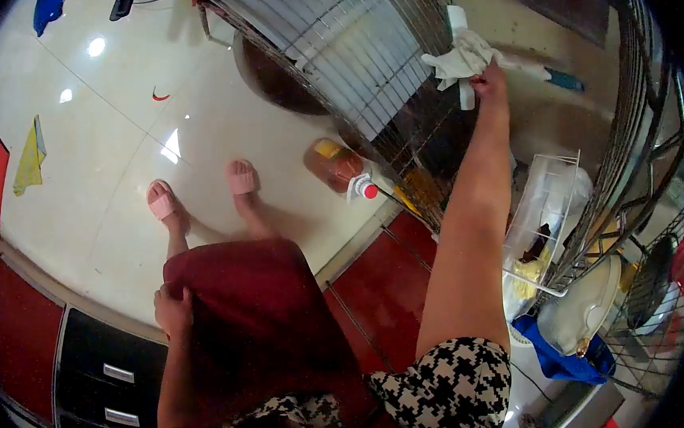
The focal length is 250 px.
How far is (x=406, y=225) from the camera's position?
3.924 ft

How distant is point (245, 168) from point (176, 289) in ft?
1.605

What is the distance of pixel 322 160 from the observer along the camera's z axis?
2.637 feet

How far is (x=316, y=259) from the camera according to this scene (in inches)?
49.93

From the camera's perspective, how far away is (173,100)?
586mm

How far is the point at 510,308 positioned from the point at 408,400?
0.216 meters

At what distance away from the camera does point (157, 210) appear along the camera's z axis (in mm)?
670

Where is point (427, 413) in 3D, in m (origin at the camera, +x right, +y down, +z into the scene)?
(0.065, 0.146, 0.129)

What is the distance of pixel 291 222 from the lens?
117.0cm

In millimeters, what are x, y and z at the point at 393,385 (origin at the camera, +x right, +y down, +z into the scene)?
(46, 143, 168)

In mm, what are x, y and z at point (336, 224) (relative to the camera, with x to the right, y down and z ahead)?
(-28, 52, 1247)

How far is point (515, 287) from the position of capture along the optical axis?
0.853 ft

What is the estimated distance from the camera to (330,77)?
13.46 inches

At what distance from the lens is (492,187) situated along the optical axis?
0.255 m

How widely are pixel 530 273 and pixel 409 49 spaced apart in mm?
393
